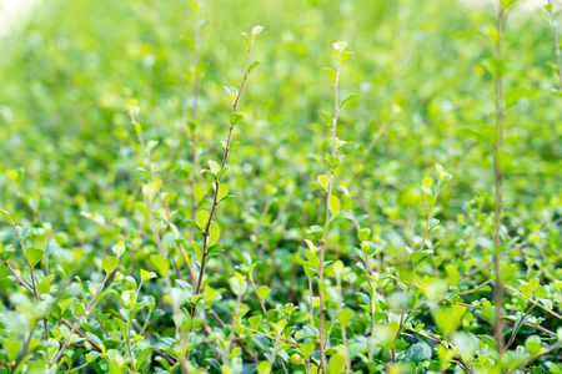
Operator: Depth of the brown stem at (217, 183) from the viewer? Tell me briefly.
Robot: I'd say 18.7 inches.
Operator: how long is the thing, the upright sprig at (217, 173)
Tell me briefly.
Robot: My estimate is 9.9 inches.
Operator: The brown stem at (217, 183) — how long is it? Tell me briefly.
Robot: I'd put the brown stem at (217, 183) at 9.6 inches.
